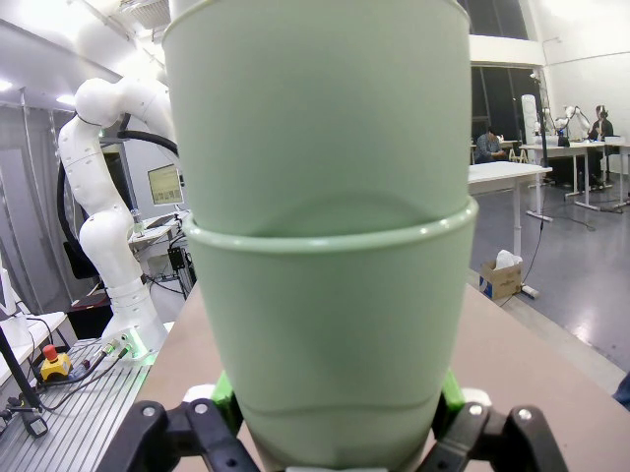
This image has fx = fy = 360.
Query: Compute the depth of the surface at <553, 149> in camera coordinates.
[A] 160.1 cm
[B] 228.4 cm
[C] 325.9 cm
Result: [C]
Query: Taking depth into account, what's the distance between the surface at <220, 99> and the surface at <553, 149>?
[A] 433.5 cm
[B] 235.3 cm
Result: [A]
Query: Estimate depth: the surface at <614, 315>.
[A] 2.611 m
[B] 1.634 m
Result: [B]
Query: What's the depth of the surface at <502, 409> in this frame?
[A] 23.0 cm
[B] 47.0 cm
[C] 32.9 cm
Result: [C]
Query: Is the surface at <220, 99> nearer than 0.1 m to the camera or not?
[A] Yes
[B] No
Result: [A]
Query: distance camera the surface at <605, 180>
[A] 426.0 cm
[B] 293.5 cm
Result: [A]
